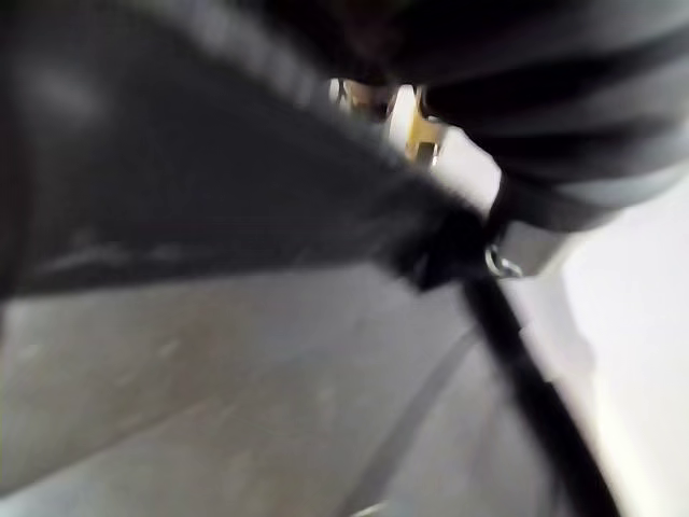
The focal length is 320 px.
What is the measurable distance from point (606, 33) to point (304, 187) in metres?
0.057

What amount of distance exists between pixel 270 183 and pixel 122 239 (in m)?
0.036

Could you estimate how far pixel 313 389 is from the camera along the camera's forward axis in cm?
10.7

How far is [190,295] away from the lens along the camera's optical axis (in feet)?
0.295

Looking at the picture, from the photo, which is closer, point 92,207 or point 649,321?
point 92,207

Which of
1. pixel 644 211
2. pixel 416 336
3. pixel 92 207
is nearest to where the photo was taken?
pixel 92 207

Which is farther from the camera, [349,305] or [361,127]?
[349,305]

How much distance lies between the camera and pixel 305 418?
0.327 feet

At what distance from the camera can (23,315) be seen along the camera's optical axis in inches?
2.67

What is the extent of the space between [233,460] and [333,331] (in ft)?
0.191

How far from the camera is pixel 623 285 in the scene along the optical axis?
416 millimetres

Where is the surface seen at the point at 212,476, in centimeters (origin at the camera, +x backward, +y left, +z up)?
(-7.1, 3.1, -4.6)

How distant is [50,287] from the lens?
72mm

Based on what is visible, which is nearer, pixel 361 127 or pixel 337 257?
pixel 361 127

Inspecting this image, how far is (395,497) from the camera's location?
96mm

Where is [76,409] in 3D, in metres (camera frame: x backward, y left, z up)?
(-0.066, 0.057, -0.029)

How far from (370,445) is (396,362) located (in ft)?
0.108

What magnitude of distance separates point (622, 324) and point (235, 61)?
530 millimetres

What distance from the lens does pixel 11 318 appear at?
0.240 ft

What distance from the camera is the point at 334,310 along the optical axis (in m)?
0.118

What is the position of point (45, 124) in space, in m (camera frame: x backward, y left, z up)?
(-0.046, 0.044, 0.021)

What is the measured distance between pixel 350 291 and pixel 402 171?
5.4 centimetres

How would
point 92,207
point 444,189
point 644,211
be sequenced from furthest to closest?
point 644,211 > point 444,189 > point 92,207
